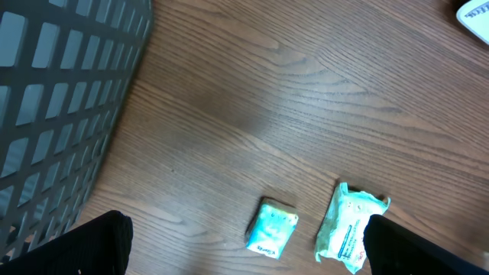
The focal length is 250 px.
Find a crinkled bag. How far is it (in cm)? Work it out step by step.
Pixel: (354, 205)
Opposite edges: (337, 259), (364, 191)
Apparent size = sqrt((364 - 337)^2 + (259 - 191)^2) = 73 px
Real size: about 10.2 cm
Depth = focal length * real size / apparent size = 250 * 10.2 / 73 = 34.9 cm
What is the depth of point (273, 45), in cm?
31.2
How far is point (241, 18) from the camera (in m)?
0.306
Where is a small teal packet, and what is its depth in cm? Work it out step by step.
Pixel: (273, 224)
Opposite edges: (260, 252), (283, 204)
Apparent size = sqrt((283 - 260)^2 + (252 - 204)^2) = 53 px
Real size: about 7.6 cm
Depth = focal length * real size / apparent size = 250 * 7.6 / 53 = 35.8 cm
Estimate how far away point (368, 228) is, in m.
0.094
